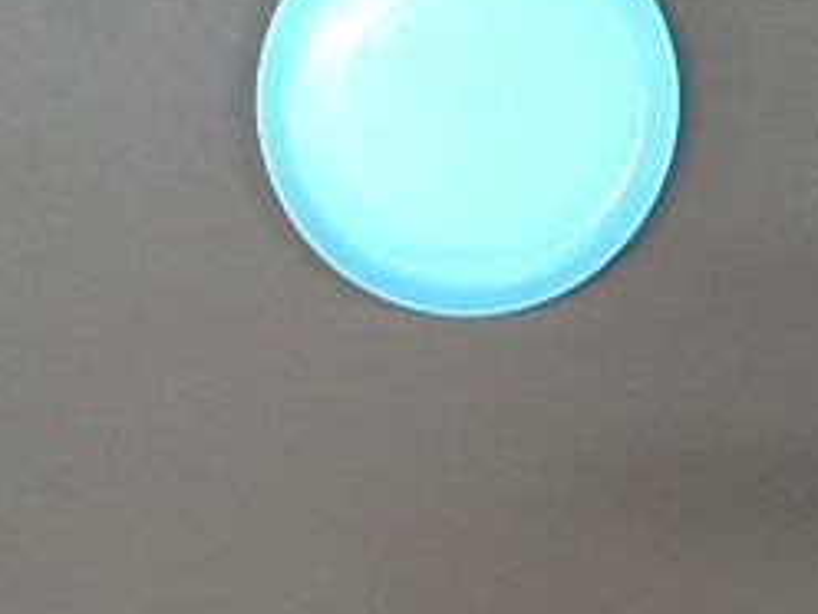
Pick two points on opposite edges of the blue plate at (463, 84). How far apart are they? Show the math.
Actual size ≈ 18.4 cm
Edge pixels: (258, 100), (677, 100)
Apparent size = 677 − 258 = 419 px
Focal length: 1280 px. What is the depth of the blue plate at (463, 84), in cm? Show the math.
Depth = focal length × actual size / apparent size = 1280 × 18.4 / 419 = 56.2 cm
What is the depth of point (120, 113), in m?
0.583
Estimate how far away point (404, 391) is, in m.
0.605
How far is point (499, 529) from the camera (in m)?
0.617
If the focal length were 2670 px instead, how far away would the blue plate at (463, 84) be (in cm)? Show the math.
Depth = focal length × actual size / apparent size = 2670 × 18.4 / 419 = 117.3 cm
